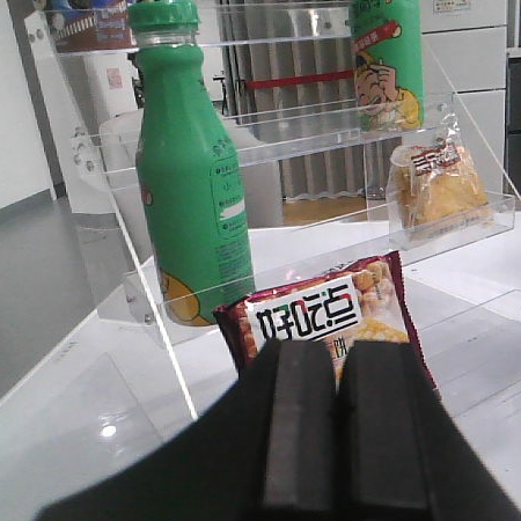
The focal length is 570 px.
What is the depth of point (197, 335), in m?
0.387
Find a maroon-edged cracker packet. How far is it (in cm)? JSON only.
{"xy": [325, 318], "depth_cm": 37.9}
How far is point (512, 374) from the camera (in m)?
0.487
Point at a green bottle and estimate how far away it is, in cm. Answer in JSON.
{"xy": [192, 174], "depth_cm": 35.9}
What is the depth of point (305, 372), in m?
0.103
